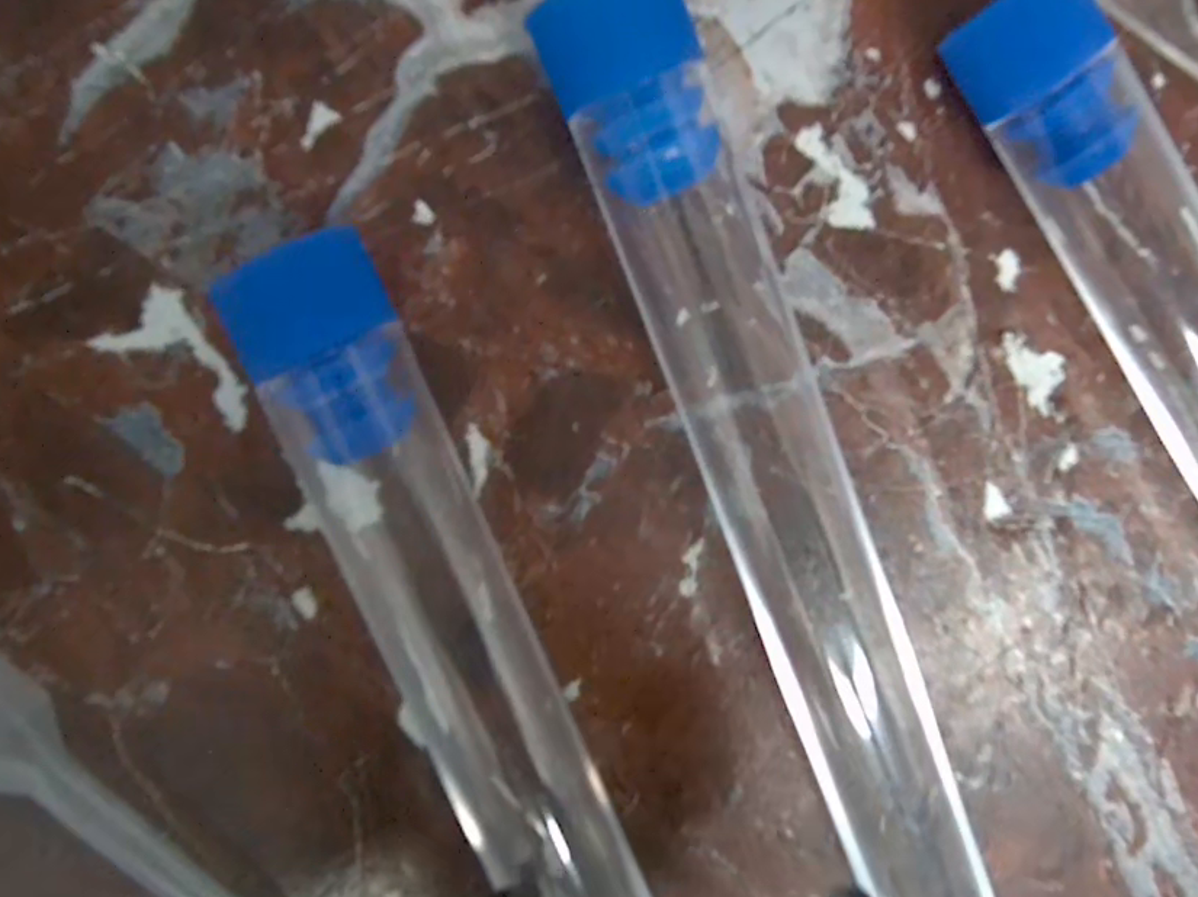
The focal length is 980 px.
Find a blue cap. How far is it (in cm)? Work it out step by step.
Position in the image: (1027, 52)
Opposite edges: (996, 0), (1115, 161)
Size in pixels = √((1115 − 996)² + (161 − 0)²) = 200 px
Actual size ≈ 2.0 cm
Distance from the camera = focal length × actual size / size in pixels = 980 × 2.0 / 200 = 9.8 cm
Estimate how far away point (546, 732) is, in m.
0.114
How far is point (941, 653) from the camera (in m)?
0.119
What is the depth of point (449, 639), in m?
0.112
